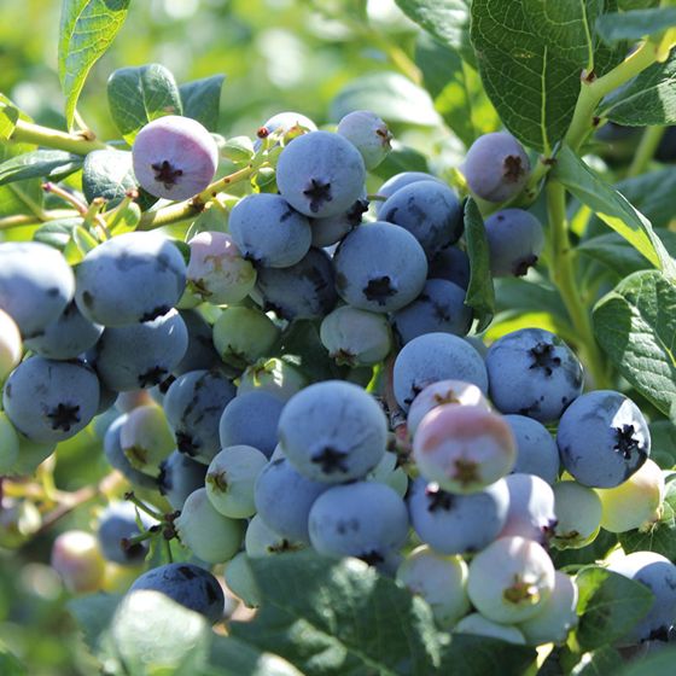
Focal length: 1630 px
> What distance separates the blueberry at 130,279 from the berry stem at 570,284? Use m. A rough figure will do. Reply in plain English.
Going straight from the blueberry at 130,279 to the berry stem at 570,284 covers 0.13 meters.
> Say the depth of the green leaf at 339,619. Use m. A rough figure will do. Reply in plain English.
Seen from the camera, the green leaf at 339,619 lies at a depth of 0.22 meters.
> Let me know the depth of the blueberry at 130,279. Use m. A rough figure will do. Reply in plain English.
Measured from the camera, the blueberry at 130,279 is 0.24 meters away.
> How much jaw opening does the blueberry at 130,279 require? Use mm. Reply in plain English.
Edge to edge, the blueberry at 130,279 spans 17 millimeters.
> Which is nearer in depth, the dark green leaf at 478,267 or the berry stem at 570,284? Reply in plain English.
Looking at the dark green leaf at 478,267 and the berry stem at 570,284, what sits nearer the lens is the dark green leaf.
